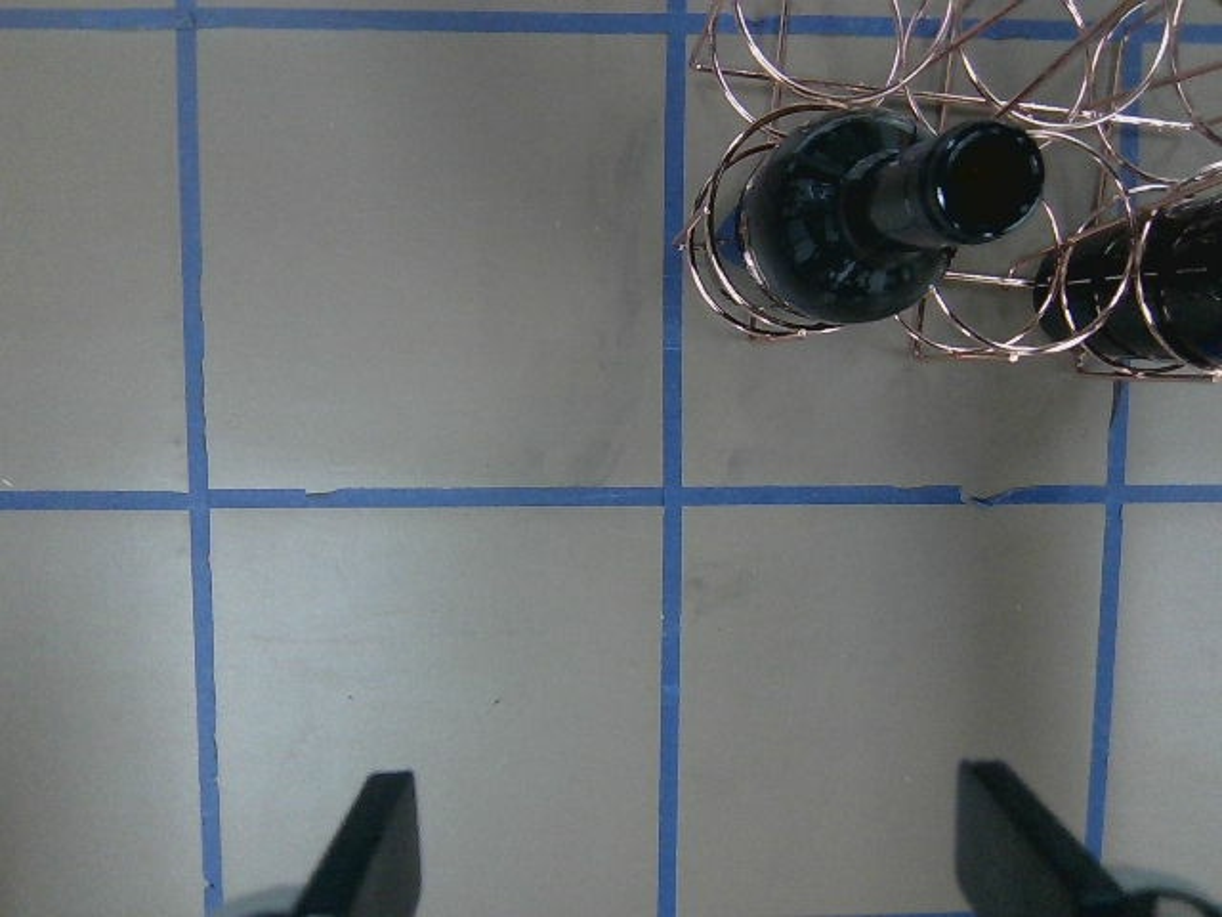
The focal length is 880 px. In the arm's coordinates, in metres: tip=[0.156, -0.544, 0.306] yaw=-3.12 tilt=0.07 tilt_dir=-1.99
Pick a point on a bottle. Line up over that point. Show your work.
Bottle: at (854, 214)
Going straight down, the gripper lands at: (623, 552)
Error right in the picture ≈ 0.064 m
Error up in the picture ≈ 0.128 m
Picture right, in the arm's axes = (cos(yaw), sin(yaw)) = (cos(-3.12), sin(-3.12)) = (-1.000, -0.022)
Picture up, in the arm's axes = (-sin(yaw), cos(yaw)) = (0.022, -1.000)
Move = error right * picture right + error up * picture up = 0.064 * (-1.000, -0.022) + 0.128 * (0.022, -1.000) = (-0.061, -0.129) m
New position = tip + move = (0.156, -0.544) + (-0.061, -0.129) = (0.095, -0.673) m
Distance to move = sqrt((-0.061)^2 + (-0.129)^2) = 0.143 m
Lined up before moving (within 0.02 m)? 0.143 >= 0.02, so no
